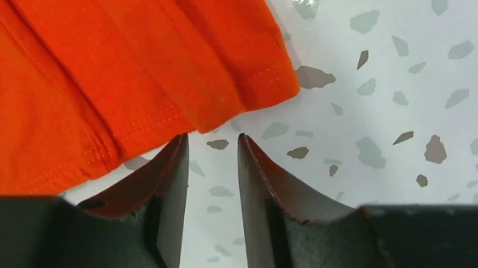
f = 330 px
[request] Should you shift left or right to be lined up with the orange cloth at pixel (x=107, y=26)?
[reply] Left for the orange cloth at pixel (x=107, y=26).
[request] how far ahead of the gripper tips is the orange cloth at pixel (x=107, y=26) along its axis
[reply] 0.060 meters ahead.
